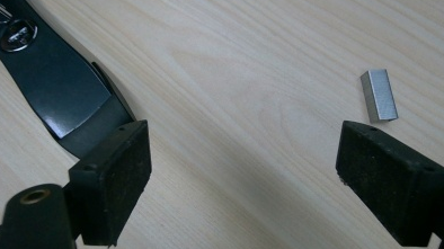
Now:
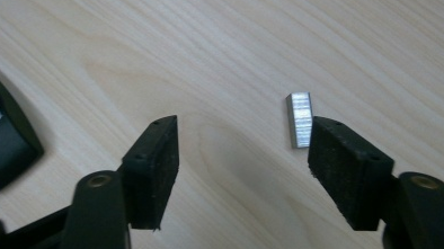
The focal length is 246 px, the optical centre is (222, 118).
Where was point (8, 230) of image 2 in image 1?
hidden
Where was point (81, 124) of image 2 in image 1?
[171, 104]
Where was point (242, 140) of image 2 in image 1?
[322, 116]
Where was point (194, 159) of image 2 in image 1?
[277, 134]
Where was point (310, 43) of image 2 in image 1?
[379, 26]
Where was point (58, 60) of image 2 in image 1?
[147, 49]
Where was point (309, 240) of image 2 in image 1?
hidden
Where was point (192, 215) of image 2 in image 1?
[278, 186]
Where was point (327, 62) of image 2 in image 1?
[397, 43]
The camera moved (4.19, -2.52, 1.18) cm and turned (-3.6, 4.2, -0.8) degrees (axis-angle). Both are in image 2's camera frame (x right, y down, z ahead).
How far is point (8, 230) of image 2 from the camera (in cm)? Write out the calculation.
In image 1: hidden, so can't triangulate
Depth ≈ 14.3 cm
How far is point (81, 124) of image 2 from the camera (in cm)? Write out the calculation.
In image 1: (171, 104)
Lens distortion: small
Without the rotation = (171, 104) rotated by (3.6, -4.2, 0.8) degrees = (152, 87)
Shift in x = 152 - 81 = 71 px
Pixels from centre = 152 - 222 = -70 px
Depth = (focal length × move right - pixels from centre × move ahead) / shift = (246 × 4.19 - (-70) × 1.18) / 71 = (1030.74 - (-82.6)) / 71 = 1113.34 / 71 = 15.7 cm
